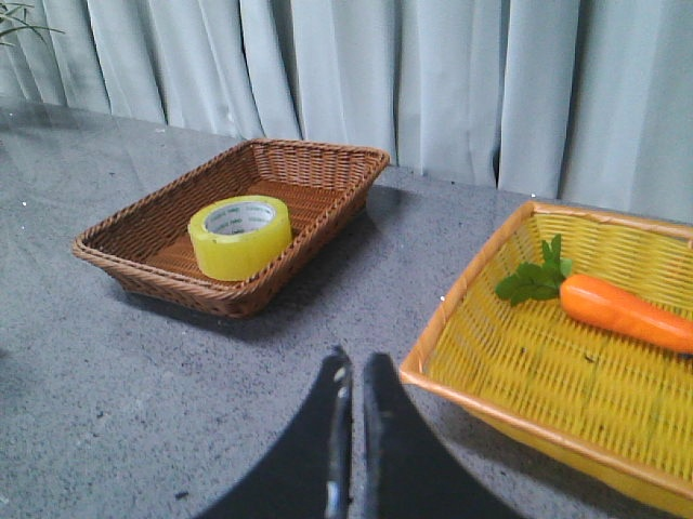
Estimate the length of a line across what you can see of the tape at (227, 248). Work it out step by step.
Physical size ≈ 10.5 cm
Edges: (194, 249), (289, 225)
Size in pixels = √((289 - 194)² + (249 - 225)²) = 98 px
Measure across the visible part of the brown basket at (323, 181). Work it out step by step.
Physical size ≈ 34.9 cm
Edges: (134, 291), (382, 151)
Size in pixels = √((382 - 134)² + (291 - 151)²) = 285 px
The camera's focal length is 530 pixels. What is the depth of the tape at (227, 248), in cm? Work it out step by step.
Distance = focal length · physical size / size in pixels = 530 · 10.5 / 98 = 56.8 cm
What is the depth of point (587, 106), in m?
0.636
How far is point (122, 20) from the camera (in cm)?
99.6
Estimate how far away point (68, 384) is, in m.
0.484
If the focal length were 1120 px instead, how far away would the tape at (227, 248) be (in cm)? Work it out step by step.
Distance = focal length · physical size / size in pixels = 1120 · 10.5 / 98 = 120.0 cm
